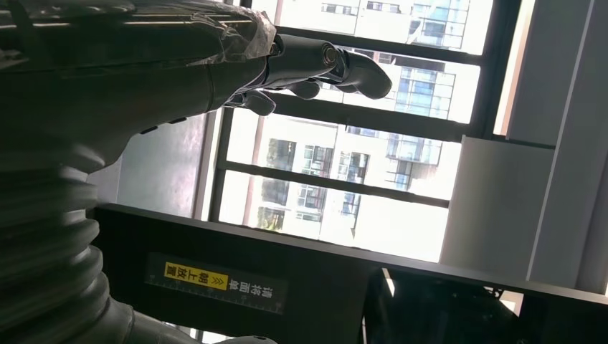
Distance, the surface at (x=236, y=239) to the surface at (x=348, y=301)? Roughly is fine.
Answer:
approx. 168 millimetres
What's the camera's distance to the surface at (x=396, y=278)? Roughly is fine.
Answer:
approx. 394 millimetres
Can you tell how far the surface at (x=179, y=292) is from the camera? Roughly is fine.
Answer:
approx. 431 millimetres
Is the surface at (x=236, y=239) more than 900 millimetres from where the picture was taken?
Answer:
no
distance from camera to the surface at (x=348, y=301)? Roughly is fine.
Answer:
approx. 401 millimetres
